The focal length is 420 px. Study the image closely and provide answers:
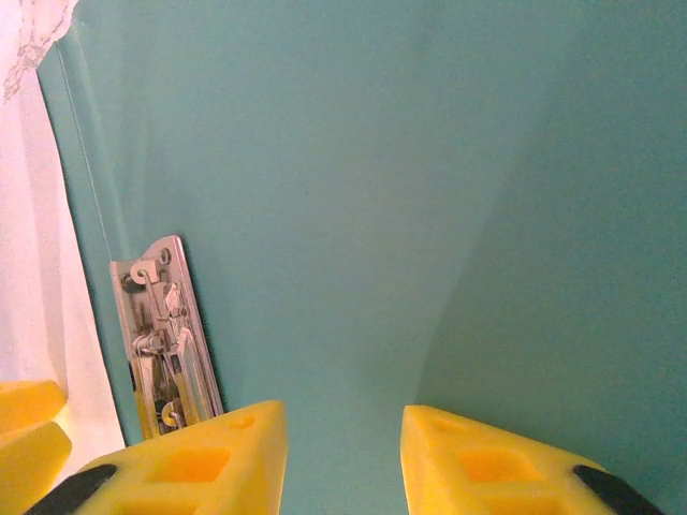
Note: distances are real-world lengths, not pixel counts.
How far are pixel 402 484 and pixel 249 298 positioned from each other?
6.3 centimetres

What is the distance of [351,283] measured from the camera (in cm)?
10.0

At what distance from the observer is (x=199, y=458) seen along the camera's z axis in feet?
0.234

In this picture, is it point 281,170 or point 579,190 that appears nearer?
point 579,190

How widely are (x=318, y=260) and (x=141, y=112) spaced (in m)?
0.094

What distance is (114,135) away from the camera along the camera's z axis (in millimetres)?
162

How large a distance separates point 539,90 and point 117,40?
6.02 inches

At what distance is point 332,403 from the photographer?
0.349 ft

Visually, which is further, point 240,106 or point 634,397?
point 240,106

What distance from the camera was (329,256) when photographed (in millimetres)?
103

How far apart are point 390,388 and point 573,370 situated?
1.52 inches

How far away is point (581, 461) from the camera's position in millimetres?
66

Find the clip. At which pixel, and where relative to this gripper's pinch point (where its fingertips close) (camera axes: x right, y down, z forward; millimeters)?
(166, 333), offset (-61, -11, 50)

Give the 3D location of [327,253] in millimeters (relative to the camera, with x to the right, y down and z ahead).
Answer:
(-4, -2, 103)

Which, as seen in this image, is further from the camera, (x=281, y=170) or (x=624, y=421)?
(x=281, y=170)

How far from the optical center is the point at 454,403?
0.087 metres

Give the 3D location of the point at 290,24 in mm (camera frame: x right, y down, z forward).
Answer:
(-13, -59, 104)

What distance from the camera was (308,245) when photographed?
107 mm
